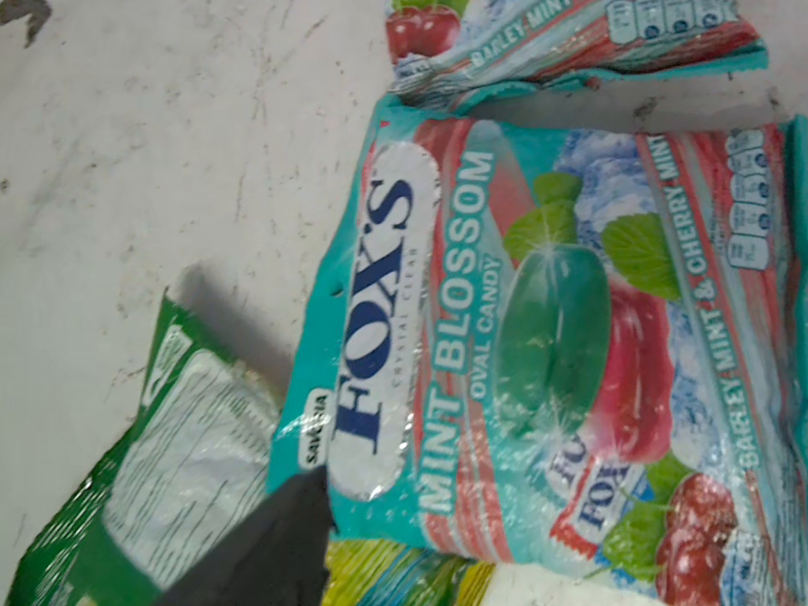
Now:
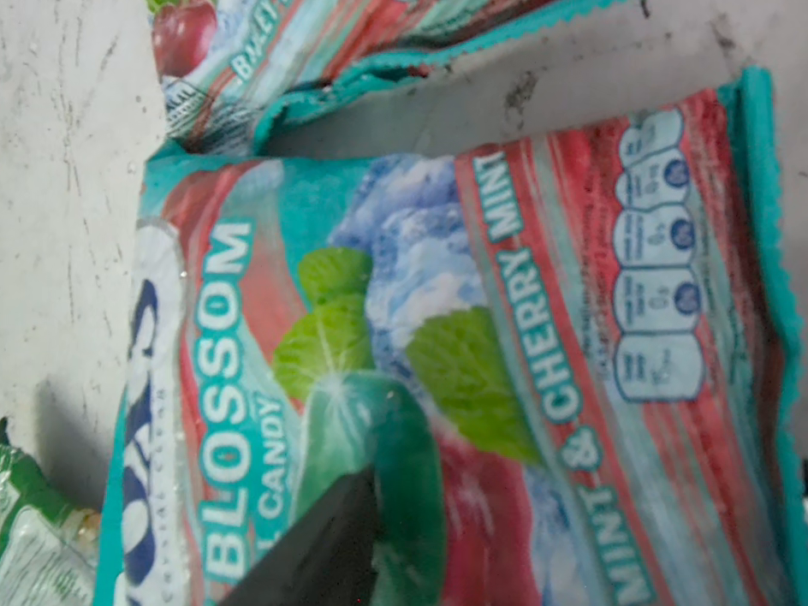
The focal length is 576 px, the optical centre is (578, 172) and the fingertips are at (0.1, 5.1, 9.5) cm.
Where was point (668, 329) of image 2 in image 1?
[754, 234]
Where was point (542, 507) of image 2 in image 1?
[676, 323]
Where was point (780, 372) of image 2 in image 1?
[800, 270]
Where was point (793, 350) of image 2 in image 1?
out of view
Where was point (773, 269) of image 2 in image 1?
[805, 214]
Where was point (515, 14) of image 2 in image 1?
[677, 64]
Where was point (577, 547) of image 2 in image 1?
[696, 342]
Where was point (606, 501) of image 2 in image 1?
[716, 316]
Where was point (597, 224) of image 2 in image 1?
[721, 179]
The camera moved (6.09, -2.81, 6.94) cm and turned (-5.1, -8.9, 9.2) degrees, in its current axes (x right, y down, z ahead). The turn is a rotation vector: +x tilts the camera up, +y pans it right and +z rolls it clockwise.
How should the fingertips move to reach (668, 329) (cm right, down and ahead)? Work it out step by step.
Match in image 1: (754, 234)
Lens distortion: small
Corrected for the turn = (754, 234) rotated by (5.1, 8.9, -9.2) degrees = (861, 147)
Shift in x = 861 − 668 = 193 px
Pixels from centre = 861 − 578 = 283 px
Depth = (focal length × move right − pixels from centre × move ahead) / shift = (576 × 6.09 − 283 × 6.94) / 193 = (3507.84 − 1964.02) / 193 = 1543.82 / 193 = 8.0 cm
Right of the camera ≈ 1.2 cm
Down from the camera ≈ 2.0 cm
Offset = (right, down, depth) − fingertips = (1.2, 2.0, 8.0) − (0.1, 5.1, 9.5) = (1.1, -3.1, -1.5) cm
If I closed now, would that point be between the fingertips? no
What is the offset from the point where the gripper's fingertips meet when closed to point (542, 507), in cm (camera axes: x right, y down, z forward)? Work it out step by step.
Match in image 1: (676, 323)
Lens distortion: small
Corrected for the turn = (676, 323) rotated by (5.1, 8.9, -9.2) degrees = (788, 249)
Shift in y = 249 − 507 = -258 px
Pixels from centre = 249 − 172 = 77 px
Depth = (focal length × move down − pixels from centre × move ahead) / shift = (576 × (-2.81) − 77 × 6.94) / (-258) = (-1618.56 − 534.38) / (-258) = -2152.94 / (-258) = 8.3 cm
Right of the camera ≈ -0.5 cm
Down from the camera ≈ 4.5 cm
Offset = (right, down, depth) − fingertips = (-0.5, 4.5, 8.3) − (0.1, 5.1, 9.5) = (-0.6, -0.6, -1.2) cm
If I closed now, would that point be between the fingertips? maybe
